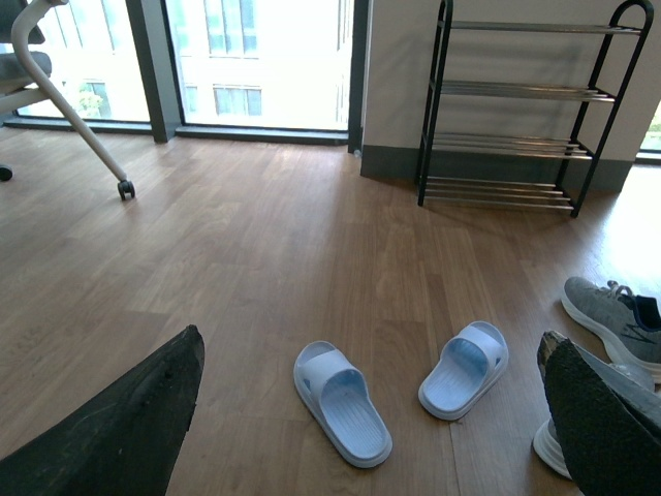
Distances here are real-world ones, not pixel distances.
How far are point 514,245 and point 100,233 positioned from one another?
1116 mm

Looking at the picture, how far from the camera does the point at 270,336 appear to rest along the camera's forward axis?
30.81 inches

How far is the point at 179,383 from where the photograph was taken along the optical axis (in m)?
0.086

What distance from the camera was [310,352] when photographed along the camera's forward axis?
2.391ft

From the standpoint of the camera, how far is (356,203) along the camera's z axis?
1282 millimetres

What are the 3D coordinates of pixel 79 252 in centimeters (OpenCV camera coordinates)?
(-64.5, -0.3, 105.1)

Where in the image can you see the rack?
[516,104]

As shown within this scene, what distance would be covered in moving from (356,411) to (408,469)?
0.353 ft

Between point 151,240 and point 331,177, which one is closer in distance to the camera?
point 151,240

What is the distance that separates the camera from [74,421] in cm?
6.8

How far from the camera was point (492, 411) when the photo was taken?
0.653m

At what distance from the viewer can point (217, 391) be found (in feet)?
2.233

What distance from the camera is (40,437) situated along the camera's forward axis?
65mm

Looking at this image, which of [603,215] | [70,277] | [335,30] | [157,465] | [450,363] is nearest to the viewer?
[157,465]

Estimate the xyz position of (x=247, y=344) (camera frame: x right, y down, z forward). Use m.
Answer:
(-0.154, 0.168, 0.765)

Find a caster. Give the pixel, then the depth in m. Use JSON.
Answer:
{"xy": [127, 188], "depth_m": 1.346}

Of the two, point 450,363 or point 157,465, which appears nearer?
point 157,465

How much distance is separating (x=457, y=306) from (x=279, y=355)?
379 millimetres

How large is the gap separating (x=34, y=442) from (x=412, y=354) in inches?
28.62
